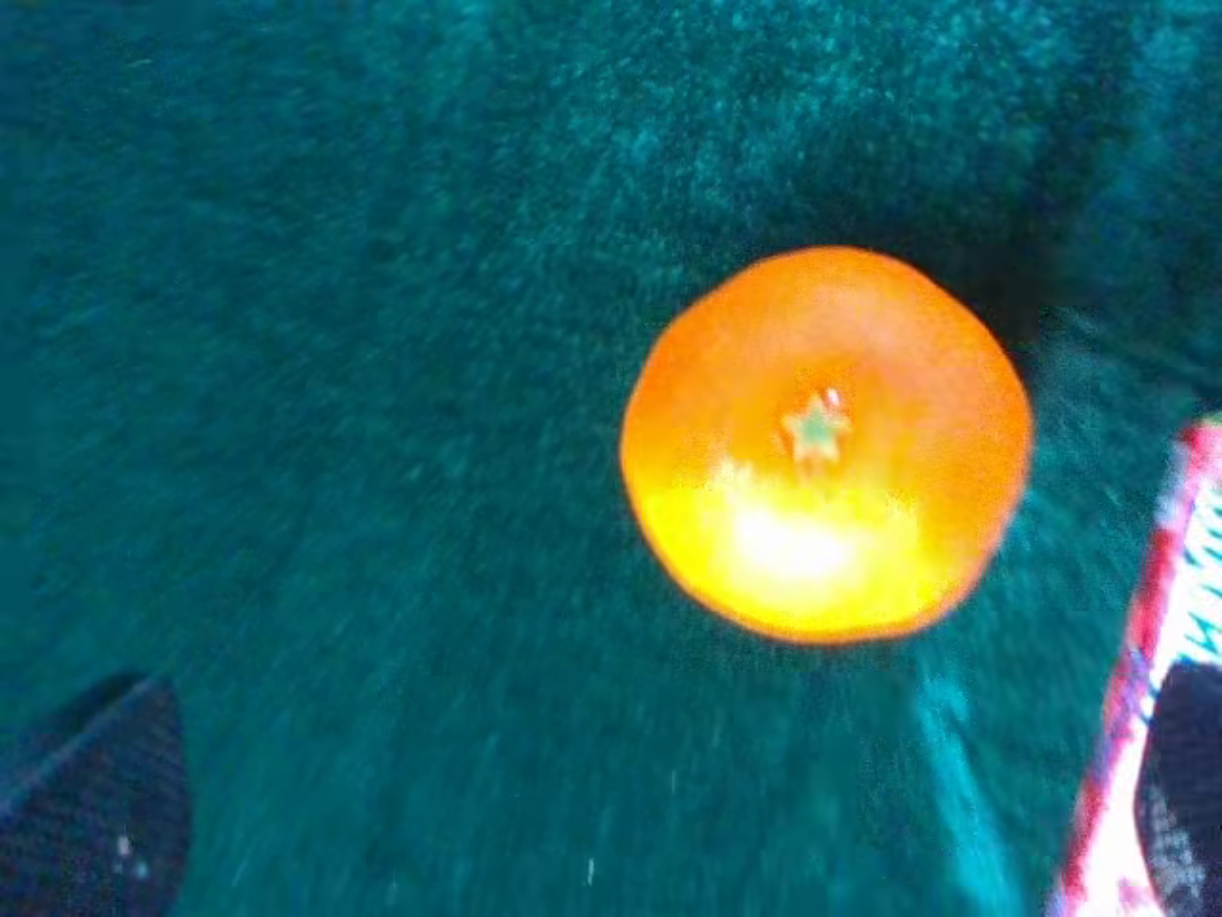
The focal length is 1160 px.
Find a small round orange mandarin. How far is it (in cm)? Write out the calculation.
Location: (825, 444)
Edge pixels: (650, 357), (1004, 534)
Size in the image = √((1004 - 650)² + (534 - 357)²) = 396 px
Physical size ≈ 7.1 cm
Depth = focal length · physical size / size in the image = 1160 · 7.1 / 396 = 20.8 cm
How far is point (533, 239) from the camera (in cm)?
26.0
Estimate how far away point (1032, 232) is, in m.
0.242
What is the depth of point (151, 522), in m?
0.275
